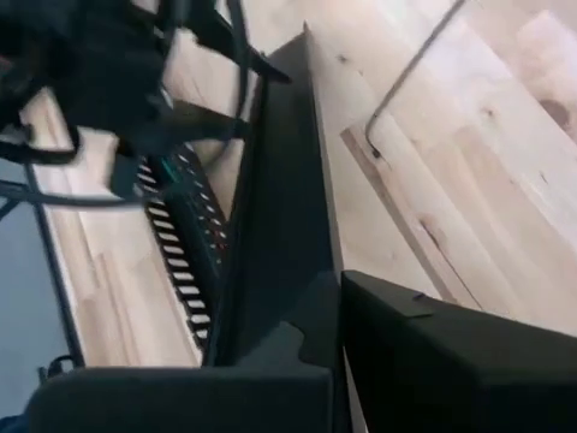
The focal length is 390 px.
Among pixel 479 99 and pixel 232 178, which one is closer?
pixel 479 99

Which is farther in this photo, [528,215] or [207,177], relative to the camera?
[207,177]

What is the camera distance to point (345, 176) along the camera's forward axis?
1.079 ft

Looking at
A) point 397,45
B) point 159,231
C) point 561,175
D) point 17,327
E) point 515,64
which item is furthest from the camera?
point 17,327

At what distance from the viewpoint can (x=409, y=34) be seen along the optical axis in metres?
0.324

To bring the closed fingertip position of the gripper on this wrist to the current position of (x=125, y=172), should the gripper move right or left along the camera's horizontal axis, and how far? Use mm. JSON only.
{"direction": "left", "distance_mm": 123}

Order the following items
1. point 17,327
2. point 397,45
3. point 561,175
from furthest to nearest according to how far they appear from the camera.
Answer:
1. point 17,327
2. point 397,45
3. point 561,175

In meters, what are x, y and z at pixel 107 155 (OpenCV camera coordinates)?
(-0.215, -0.072, 0.467)

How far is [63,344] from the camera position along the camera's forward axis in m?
0.445

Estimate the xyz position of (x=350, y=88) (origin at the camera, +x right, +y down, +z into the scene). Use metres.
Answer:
(0.054, -0.112, 0.340)

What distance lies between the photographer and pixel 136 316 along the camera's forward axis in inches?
16.04

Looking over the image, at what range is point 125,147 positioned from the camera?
0.255 metres

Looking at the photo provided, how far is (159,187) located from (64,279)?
183 mm

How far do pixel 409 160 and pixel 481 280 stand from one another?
10.5cm

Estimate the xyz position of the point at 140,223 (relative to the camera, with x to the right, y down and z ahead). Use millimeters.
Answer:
(-161, 7, 425)

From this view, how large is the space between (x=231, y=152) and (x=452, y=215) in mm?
214

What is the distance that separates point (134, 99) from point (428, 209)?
217 millimetres

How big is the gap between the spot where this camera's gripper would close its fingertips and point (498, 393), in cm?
7.4

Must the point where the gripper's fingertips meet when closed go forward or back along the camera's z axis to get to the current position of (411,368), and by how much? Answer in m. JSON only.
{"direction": "back", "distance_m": 0.051}

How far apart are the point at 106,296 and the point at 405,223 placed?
13.00 inches

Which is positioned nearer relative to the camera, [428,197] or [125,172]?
[125,172]

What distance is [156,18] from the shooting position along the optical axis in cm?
22.6

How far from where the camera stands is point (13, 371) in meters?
1.707

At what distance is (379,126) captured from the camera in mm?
323

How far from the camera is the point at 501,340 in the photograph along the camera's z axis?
0.052 metres

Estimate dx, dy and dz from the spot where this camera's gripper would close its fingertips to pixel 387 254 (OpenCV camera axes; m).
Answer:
(0.064, 0.010, 0.195)

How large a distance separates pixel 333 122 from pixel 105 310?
0.316 metres
